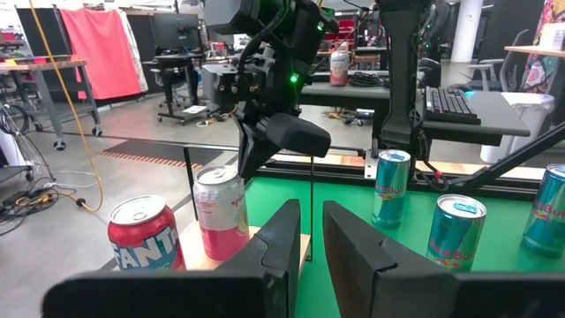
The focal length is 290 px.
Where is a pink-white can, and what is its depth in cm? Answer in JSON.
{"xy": [218, 189], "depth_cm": 35.9}
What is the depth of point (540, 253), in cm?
44.1
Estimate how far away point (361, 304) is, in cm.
6.7
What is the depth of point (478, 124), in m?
0.840
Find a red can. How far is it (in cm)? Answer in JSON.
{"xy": [142, 228], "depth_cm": 27.8}
